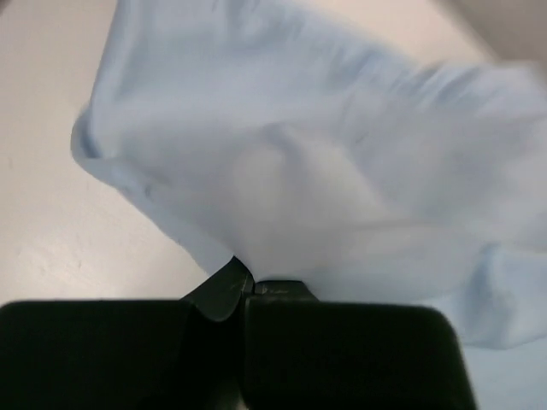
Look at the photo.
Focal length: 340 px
Can you tell how far the point at (150, 271) is from the camera?
The point at (150, 271) sits about 341 mm away.
Can you tell how far the point at (298, 123) is from the camera?
The point at (298, 123) sits about 319 mm away.
Can you tell how far the point at (179, 44) is from the camera?
The point at (179, 44) sits about 300 mm away.
Can you tell how far the point at (51, 152) is from the camera?
The point at (51, 152) sits about 310 mm away.
Can you tell how far the point at (349, 132) is from the camera?
The point at (349, 132) sits about 328 mm away.
